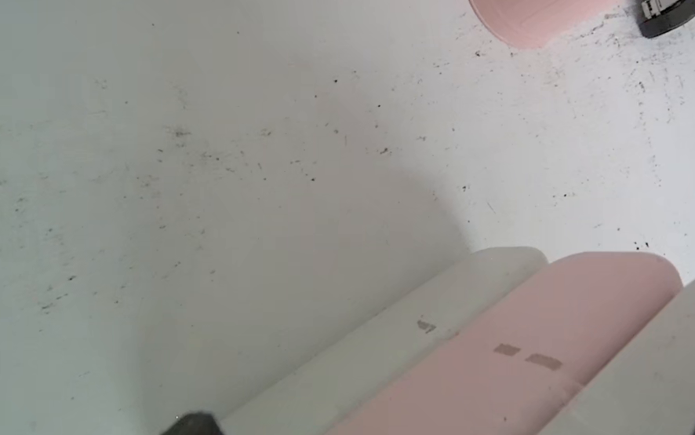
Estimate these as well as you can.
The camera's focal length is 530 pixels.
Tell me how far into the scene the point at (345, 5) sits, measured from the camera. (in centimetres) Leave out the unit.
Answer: 31.1
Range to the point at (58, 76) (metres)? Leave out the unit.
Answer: 0.265
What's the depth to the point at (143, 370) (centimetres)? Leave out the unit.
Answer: 27.3
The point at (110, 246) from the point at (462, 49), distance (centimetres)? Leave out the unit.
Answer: 22.4
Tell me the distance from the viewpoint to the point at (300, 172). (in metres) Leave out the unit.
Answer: 0.299
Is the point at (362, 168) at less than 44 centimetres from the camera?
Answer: yes
